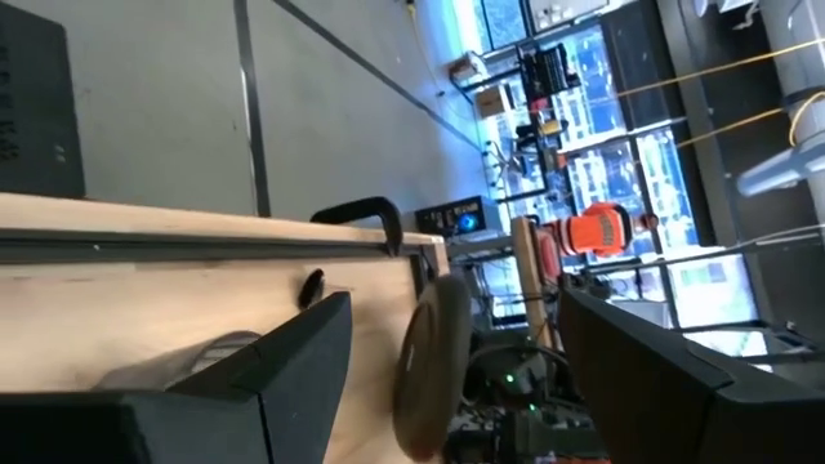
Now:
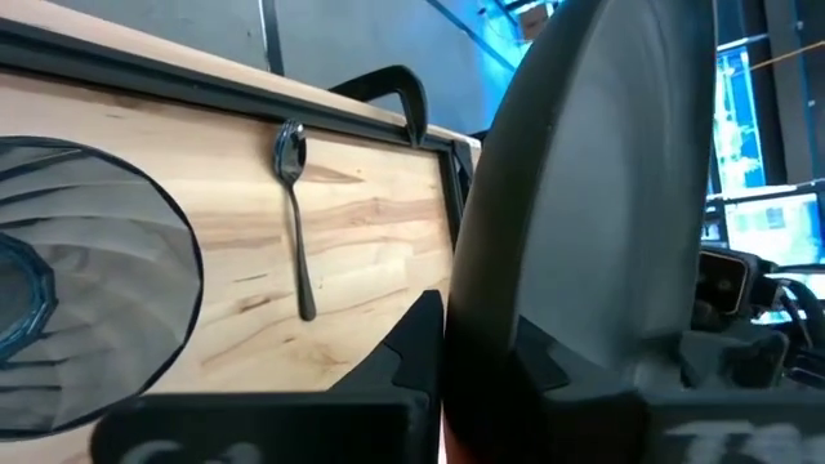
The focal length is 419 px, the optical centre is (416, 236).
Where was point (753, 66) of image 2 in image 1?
[677, 144]
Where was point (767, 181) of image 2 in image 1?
[699, 242]
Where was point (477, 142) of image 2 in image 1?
[440, 238]
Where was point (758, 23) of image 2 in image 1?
[677, 108]
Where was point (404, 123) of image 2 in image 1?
[384, 239]
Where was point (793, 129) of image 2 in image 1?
[715, 197]
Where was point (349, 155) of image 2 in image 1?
[345, 271]
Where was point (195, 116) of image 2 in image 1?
[249, 265]
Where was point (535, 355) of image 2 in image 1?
on the gripper
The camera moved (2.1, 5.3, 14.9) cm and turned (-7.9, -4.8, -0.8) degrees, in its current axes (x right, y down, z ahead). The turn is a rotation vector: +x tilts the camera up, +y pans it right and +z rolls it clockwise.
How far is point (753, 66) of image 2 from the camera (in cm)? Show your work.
In image 1: (677, 144)
Lens distortion: small
With the camera's turn undone = (677, 144) rotated by (7.9, 4.8, 0.8) degrees = (743, 78)
Disparity in y = 78 - 66 = 12 px
Pixels from centre = 78 - 236 = -158 px
Depth = (focal length * move down - pixels from centre * move ahead) / disparity = (419 * 5.3 - (-158) * 14.9) / 12 = (2220.7 - (-2354.2)) / 12 = 4574.9 / 12 = 381.2 cm
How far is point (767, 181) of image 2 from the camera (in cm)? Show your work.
In image 1: (699, 242)
Lens distortion: small
With the camera's turn undone = (699, 242) rotated by (7.9, 4.8, 0.8) degrees = (756, 187)
Disparity in x = 756 - 767 = -11 px
Pixels from centre = 756 - 416 = 340 px
Depth = (focal length * move right - pixels from centre * move ahead) / disparity = (419 * 2.1 - 340 * 14.9) / (-11) = (879.9 - 5066) / (-11) = -4186.1 / (-11) = 380.6 cm
